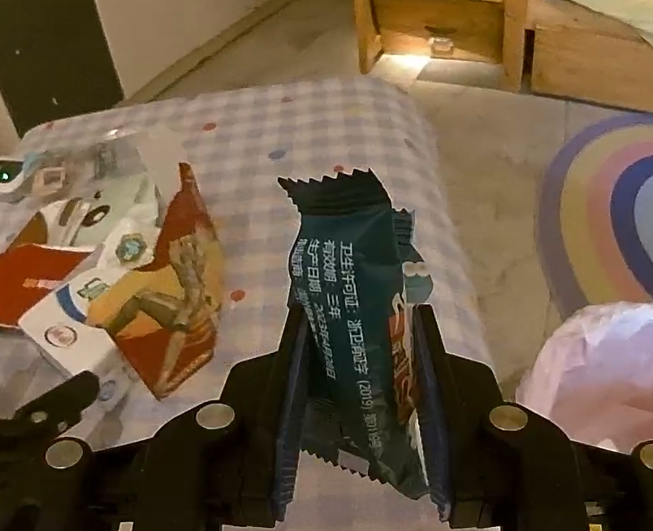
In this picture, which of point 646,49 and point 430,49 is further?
point 430,49

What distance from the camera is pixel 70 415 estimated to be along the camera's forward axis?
0.647 ft

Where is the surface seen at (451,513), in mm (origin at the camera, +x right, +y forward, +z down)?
(18, 69, 39)

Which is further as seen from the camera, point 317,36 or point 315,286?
point 317,36

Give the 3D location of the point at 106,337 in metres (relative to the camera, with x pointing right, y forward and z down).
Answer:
(-0.118, 0.249, 0.041)

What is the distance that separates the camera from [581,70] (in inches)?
44.05

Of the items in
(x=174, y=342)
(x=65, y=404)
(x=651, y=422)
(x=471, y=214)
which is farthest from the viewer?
(x=471, y=214)

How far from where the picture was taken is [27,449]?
164 mm

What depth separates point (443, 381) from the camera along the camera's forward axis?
0.09m

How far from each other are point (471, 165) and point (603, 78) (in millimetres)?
484

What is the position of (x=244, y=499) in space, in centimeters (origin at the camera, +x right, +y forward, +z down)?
(-1.2, 6.8, 3.5)

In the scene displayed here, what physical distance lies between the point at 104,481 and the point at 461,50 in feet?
5.06

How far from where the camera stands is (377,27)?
4.727 feet

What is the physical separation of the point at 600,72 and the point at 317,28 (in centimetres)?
109.3

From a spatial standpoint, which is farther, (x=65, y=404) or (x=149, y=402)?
(x=149, y=402)

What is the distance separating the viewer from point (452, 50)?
4.574 feet

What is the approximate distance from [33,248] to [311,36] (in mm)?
1615

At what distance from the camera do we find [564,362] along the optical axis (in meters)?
0.41

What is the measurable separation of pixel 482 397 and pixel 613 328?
419 millimetres

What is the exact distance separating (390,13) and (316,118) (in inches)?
45.27

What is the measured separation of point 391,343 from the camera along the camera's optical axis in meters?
0.11

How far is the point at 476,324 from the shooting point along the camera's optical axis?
1.019ft

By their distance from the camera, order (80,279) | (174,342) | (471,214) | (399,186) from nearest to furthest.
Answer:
(174,342) → (80,279) → (399,186) → (471,214)
